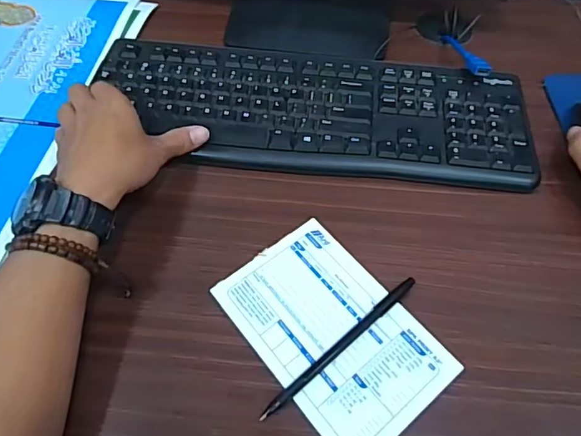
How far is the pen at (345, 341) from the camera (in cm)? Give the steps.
Edges: (259, 420), (413, 279)
True size across the line of sight ≈ 15.1 cm
Apparent size = √((413 − 259)² + (420 − 279)²) = 209 px
Focal length ≈ 480 px
Distance from the camera = focal length × true size ÷ apparent size = 480 × 15.1 ÷ 209 = 34.7 cm
